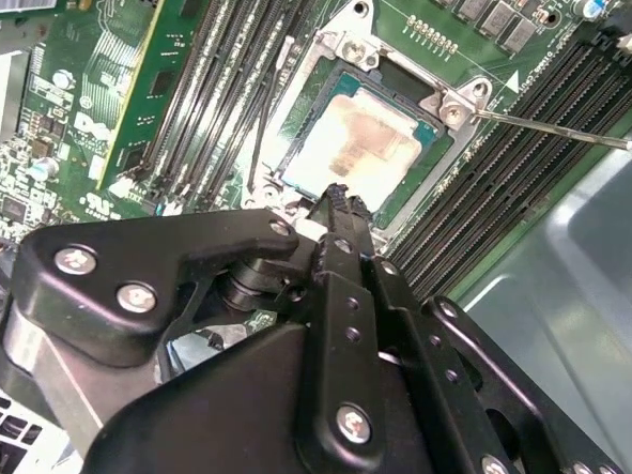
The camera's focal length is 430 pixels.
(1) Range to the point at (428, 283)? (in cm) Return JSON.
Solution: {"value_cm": 21.6}
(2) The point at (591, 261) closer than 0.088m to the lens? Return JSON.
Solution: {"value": false}
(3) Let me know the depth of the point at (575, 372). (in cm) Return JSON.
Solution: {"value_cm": 14.8}
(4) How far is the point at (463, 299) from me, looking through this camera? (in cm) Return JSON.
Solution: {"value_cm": 22.0}
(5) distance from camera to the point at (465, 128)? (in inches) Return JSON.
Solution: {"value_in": 6.9}
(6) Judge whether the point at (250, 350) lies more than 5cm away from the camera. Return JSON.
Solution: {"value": true}
